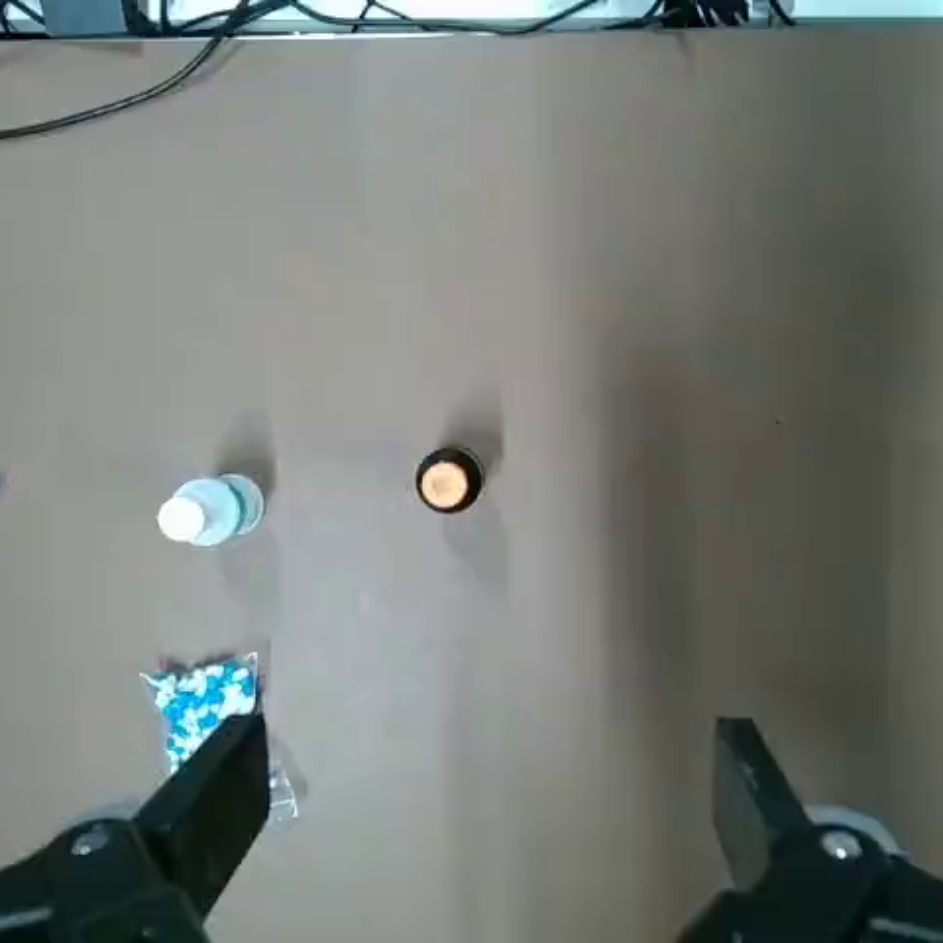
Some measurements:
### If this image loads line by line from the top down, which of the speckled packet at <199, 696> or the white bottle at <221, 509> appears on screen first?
the white bottle

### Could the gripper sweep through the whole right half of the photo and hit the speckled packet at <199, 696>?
no

